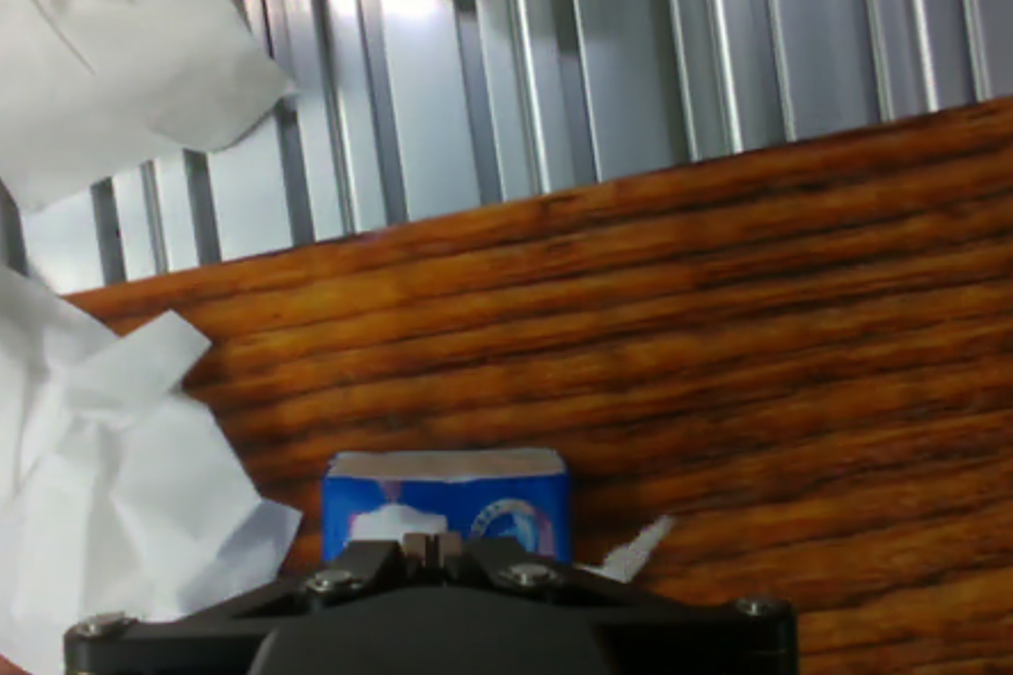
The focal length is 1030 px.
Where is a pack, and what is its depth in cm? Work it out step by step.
Location: (449, 488)
Edge pixels: (321, 504), (568, 504)
Apparent size = 568 - 321 = 247 px
Real size ~ 9.1 cm
Depth = focal length * real size / apparent size = 1030 * 9.1 / 247 = 37.9 cm
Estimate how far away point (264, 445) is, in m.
0.426
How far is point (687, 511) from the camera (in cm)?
42.3
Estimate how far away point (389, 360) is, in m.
0.425
